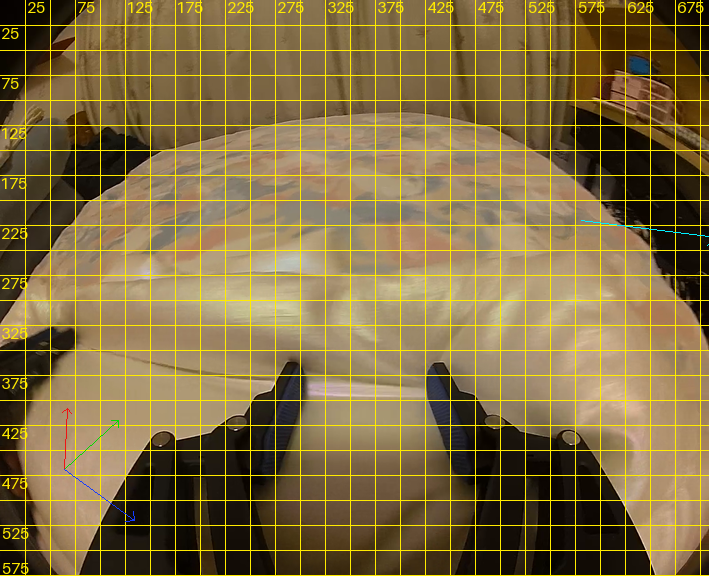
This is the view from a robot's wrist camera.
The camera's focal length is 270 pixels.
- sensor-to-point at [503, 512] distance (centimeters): 4.1
